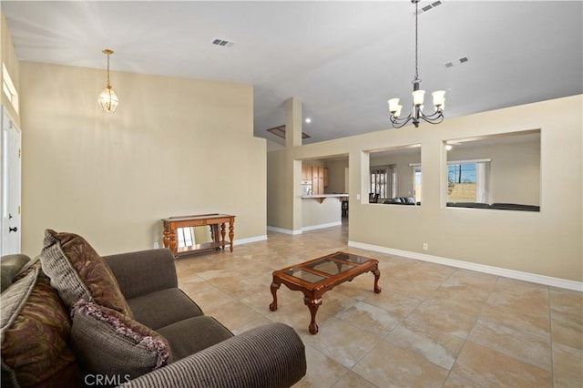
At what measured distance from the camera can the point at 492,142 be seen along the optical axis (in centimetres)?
737

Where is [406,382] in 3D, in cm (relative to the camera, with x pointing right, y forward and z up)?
(74, 164, -121)

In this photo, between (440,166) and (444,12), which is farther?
(440,166)

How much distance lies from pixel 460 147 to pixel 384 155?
2.42 m

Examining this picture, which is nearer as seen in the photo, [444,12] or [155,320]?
[155,320]

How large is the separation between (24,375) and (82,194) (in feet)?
14.0

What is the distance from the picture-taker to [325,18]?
3213 mm

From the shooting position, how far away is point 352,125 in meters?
7.74

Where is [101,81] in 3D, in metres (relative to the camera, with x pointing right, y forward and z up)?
(-3.04, 4.08, 1.80)

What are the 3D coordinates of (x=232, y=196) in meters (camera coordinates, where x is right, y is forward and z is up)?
(-1.27, 5.51, -0.05)

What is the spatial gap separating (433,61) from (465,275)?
11.5ft

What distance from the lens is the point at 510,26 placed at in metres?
3.47

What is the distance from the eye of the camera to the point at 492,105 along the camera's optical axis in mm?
5516

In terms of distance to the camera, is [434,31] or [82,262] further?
[434,31]

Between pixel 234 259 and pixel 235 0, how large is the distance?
12.1 feet

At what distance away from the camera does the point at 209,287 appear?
3211 mm

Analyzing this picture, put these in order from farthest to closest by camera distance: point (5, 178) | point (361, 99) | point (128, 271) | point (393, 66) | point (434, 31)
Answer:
point (361, 99)
point (393, 66)
point (434, 31)
point (5, 178)
point (128, 271)

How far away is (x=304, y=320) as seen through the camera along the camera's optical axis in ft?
7.89

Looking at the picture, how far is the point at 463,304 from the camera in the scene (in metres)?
2.70

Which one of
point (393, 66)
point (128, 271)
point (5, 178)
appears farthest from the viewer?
point (393, 66)

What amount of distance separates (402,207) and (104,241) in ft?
16.7

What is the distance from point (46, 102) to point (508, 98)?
26.8ft

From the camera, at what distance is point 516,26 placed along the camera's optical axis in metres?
3.47
